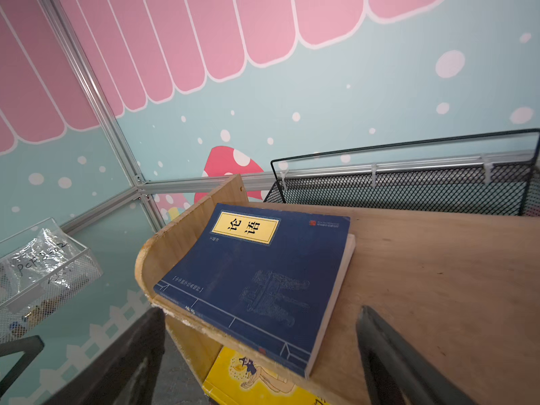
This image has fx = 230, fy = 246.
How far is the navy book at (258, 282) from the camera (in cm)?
21.5
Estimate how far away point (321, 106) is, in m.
0.41
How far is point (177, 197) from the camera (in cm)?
73.0
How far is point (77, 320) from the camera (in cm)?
62.7
